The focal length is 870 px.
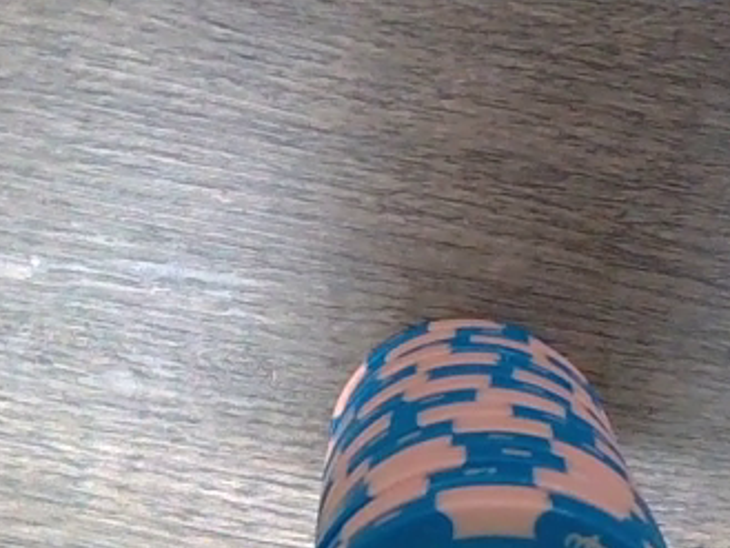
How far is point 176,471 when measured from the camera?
0.136 metres

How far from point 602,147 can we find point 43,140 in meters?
0.076

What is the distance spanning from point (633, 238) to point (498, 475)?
4.8cm

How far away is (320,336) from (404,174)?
0.088ft

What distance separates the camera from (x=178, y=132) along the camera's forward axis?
0.120 meters

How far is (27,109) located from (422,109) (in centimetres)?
5.3

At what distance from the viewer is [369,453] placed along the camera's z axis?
3.77 inches

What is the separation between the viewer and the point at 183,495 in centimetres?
13.7

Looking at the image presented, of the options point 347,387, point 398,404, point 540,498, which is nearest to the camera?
point 540,498

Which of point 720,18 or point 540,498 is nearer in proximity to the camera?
point 540,498

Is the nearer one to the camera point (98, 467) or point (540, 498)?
point (540, 498)

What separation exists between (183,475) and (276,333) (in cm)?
2.9

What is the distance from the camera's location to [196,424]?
13.3 cm

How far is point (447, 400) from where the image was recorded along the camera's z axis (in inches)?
3.88

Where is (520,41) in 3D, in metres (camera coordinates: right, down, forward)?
(0.020, -0.030, 0.111)

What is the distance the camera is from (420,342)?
11.8 cm

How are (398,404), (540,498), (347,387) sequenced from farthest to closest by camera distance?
(347,387) > (398,404) > (540,498)

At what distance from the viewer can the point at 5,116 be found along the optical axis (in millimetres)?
123

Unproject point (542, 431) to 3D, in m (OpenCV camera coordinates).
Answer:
(0.019, 0.017, 0.091)

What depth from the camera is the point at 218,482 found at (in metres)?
0.136

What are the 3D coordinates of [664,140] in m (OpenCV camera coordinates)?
(0.040, -0.018, 0.112)

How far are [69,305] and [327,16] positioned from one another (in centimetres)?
5.6

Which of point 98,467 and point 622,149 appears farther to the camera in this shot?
point 98,467
